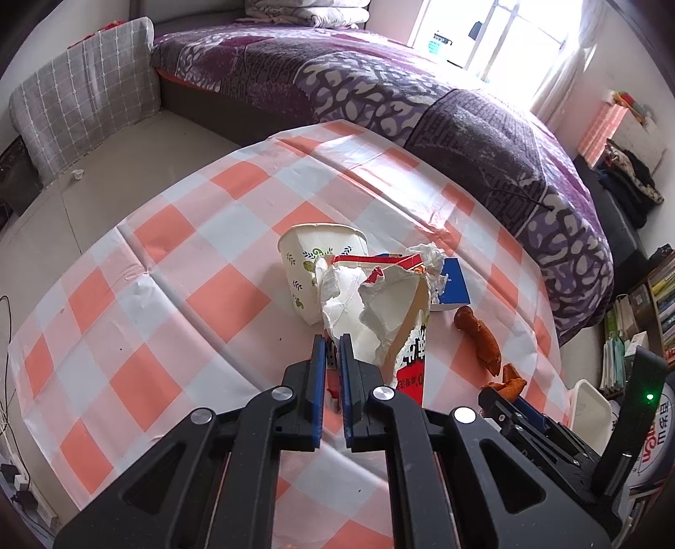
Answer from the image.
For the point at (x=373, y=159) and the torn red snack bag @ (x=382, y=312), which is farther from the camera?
The point at (x=373, y=159), it's more distant.

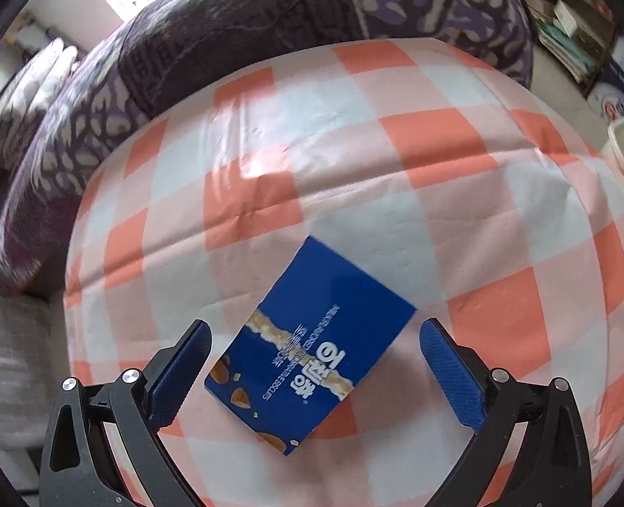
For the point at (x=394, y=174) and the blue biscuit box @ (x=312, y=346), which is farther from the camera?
The point at (x=394, y=174), it's more distant.

